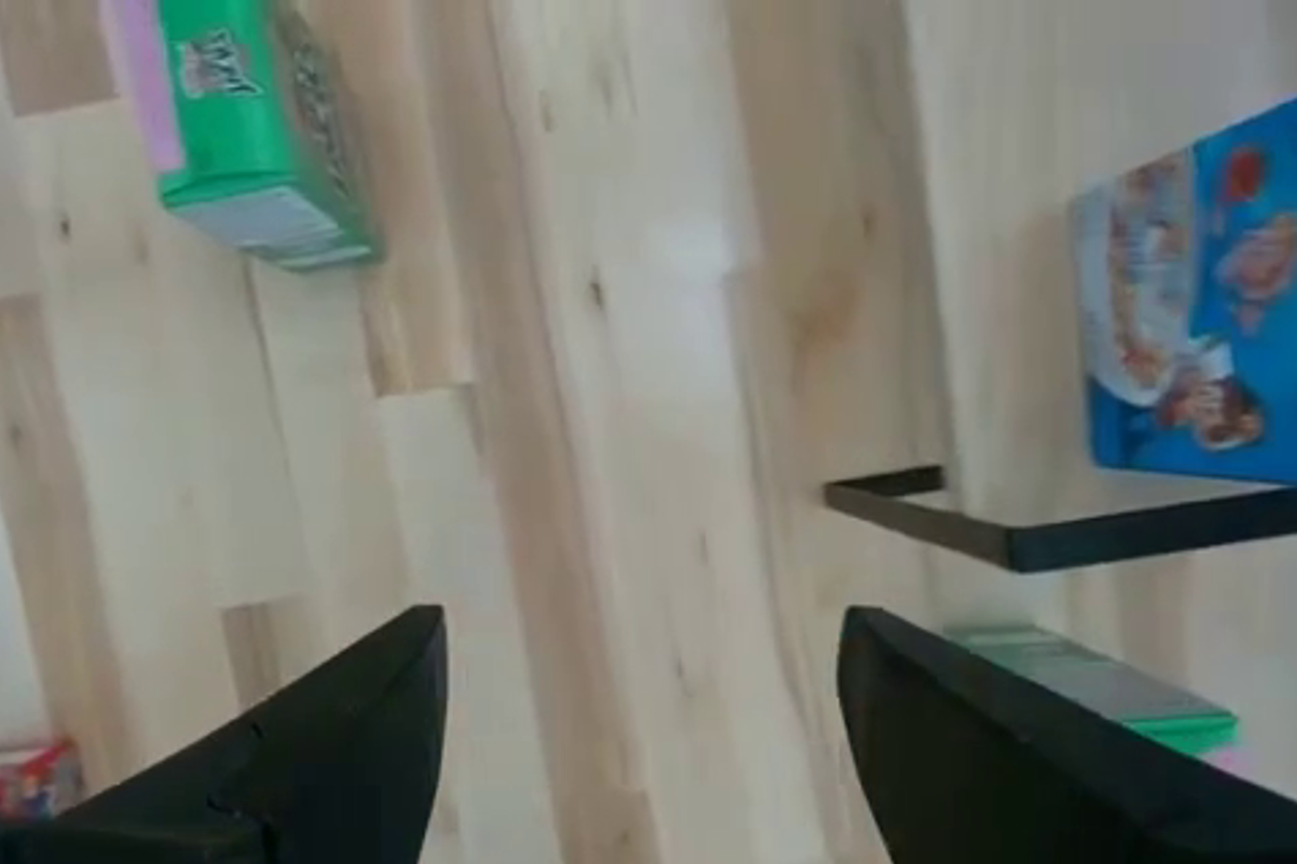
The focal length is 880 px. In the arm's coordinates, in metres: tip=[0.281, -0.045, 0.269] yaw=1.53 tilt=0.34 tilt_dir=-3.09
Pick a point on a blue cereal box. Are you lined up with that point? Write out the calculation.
Blue cereal box: at (1254, 241)
Where the gripper would land: (607, 529)
Error right in the image ≈ 0.123 m
Error up in the image ≈ 0.069 m
Image right, in the arm's axes = (cos(yaw), sin(yaw)) = (cos(1.53), sin(1.53)) = (0.041, 0.999)
Image up, in the arm's axes = (-sin(yaw), cos(yaw)) = (-0.999, 0.041)
Move = error right · image right + error up · image up = 0.123 · (0.041, 0.999) + 0.069 · (-0.999, 0.041) = (-0.064, 0.126) m
Target = tip + move = (0.281, -0.045) + (-0.064, 0.126) = (0.217, 0.081) m
Distance to move = √((-0.064)² + 0.126²) = 0.141 m
Lined up (within 0.02 m)? 0.141 ≥ 0.02, so no
